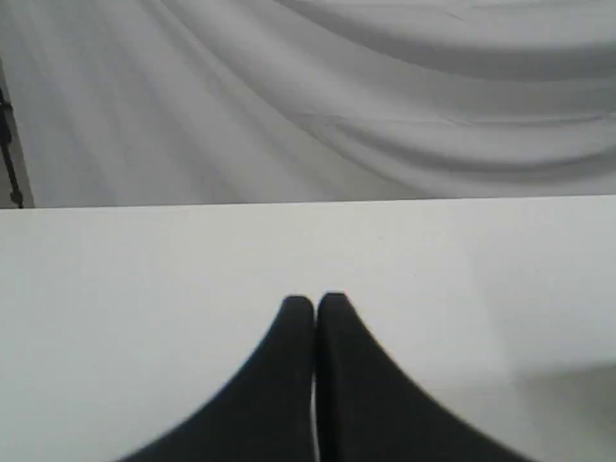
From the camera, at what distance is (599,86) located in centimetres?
120.7

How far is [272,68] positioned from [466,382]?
40.24 inches

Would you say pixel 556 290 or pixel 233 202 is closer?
pixel 556 290

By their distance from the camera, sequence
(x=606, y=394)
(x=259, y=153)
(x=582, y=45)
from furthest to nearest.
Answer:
(x=259, y=153) > (x=582, y=45) > (x=606, y=394)

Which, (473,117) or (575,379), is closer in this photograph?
(575,379)

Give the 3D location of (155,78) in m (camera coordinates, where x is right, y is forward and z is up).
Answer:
(-0.358, 1.343, 0.358)

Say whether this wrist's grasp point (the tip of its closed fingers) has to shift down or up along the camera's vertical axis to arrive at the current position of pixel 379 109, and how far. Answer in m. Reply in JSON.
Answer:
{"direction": "up", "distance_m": 0.301}

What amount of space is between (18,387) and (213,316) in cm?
15.8

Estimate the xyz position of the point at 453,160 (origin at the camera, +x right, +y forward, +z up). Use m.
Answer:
(0.339, 1.342, 0.165)

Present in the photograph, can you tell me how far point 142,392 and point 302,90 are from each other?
3.254 ft

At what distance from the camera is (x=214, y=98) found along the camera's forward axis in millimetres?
1358

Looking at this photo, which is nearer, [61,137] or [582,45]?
[582,45]

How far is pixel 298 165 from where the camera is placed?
4.630 ft

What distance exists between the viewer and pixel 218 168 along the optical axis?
1.423m

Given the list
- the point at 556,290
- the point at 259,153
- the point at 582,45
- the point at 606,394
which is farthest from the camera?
the point at 259,153

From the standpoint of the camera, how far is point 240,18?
127.1 cm

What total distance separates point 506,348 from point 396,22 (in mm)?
916

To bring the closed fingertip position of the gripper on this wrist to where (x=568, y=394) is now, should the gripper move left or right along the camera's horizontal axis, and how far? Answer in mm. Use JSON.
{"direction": "right", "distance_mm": 180}

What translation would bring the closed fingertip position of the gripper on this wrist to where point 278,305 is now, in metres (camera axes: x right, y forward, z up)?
(-0.028, 0.402, -0.045)

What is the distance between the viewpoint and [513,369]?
0.437 meters

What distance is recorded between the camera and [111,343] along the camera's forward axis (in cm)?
49.1

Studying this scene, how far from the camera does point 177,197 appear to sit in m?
1.461

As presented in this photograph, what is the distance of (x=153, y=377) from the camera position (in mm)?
450

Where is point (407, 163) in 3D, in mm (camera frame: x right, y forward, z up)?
(235, 1361, 160)

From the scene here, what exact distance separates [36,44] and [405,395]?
1.489 m

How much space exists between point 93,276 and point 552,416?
0.435 metres

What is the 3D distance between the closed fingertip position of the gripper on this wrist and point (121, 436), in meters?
0.327
